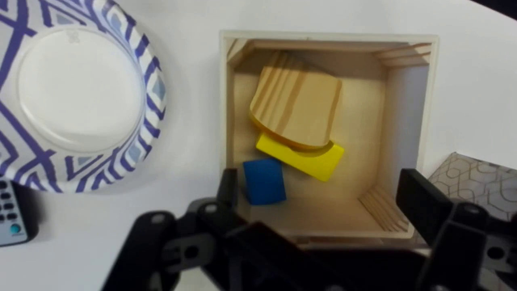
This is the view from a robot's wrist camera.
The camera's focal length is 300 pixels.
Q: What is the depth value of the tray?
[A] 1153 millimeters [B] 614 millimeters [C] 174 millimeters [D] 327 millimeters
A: [C] 174 millimeters
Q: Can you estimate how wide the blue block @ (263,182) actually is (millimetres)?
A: 30 millimeters
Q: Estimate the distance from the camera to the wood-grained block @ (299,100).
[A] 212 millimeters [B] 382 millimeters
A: [A] 212 millimeters
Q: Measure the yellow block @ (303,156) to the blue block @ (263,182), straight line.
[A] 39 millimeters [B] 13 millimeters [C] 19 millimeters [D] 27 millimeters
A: [A] 39 millimeters
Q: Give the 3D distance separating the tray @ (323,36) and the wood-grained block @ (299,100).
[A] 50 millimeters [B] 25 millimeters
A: [A] 50 millimeters
